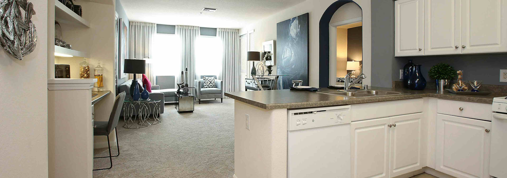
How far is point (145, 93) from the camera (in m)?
4.777
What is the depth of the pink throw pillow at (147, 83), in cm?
565.6
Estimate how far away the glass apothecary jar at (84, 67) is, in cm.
335.2
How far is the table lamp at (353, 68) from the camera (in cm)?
593.8
